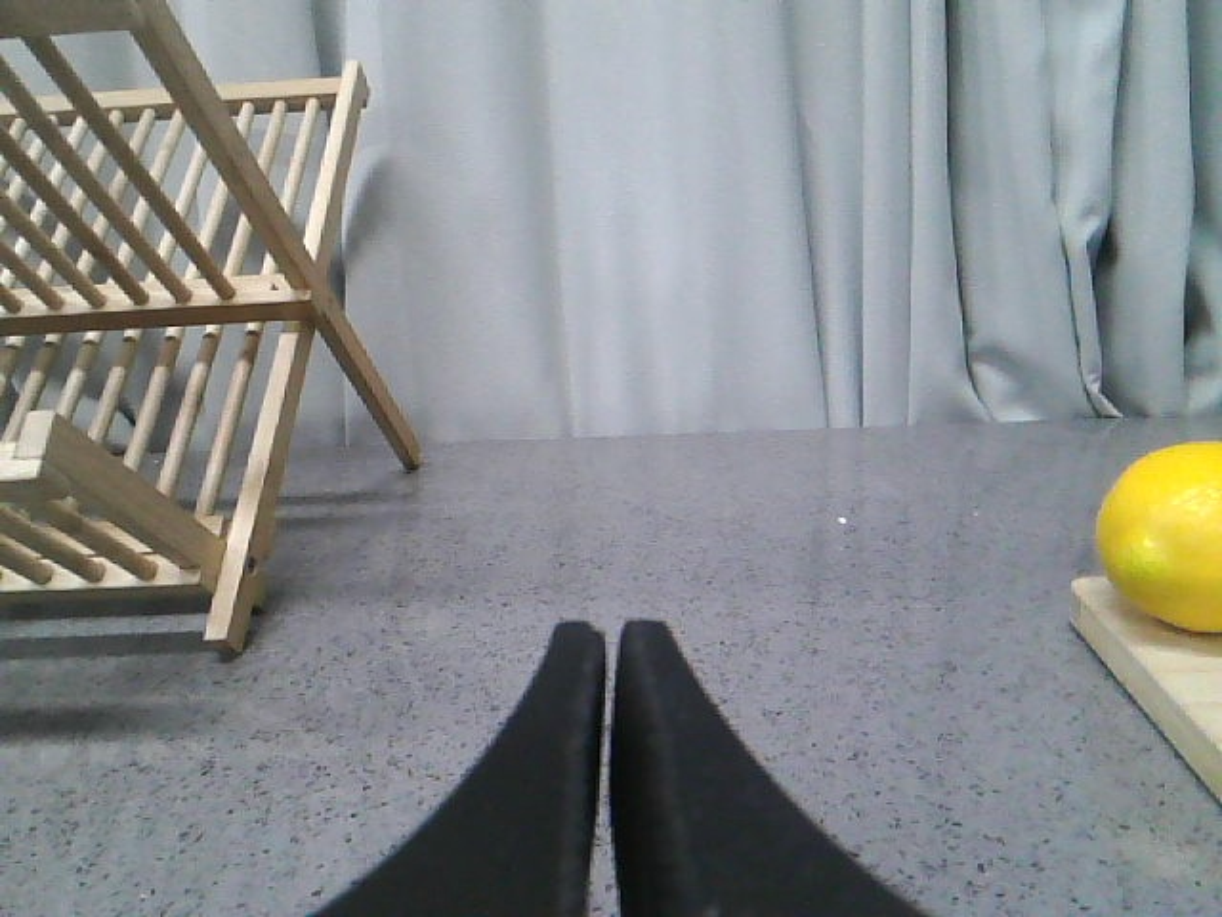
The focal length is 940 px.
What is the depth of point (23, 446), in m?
0.304
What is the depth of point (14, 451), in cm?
30.5
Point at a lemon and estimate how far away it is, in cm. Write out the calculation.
Pixel: (1159, 514)
Endpoints: (1158, 449), (1158, 618)
Size in pixels = 618 − 449 = 169 px
True size ≈ 6.0 cm
Distance = focal length × true size / size in pixels = 940 × 6.0 / 169 = 33.4 cm
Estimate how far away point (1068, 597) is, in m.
0.412
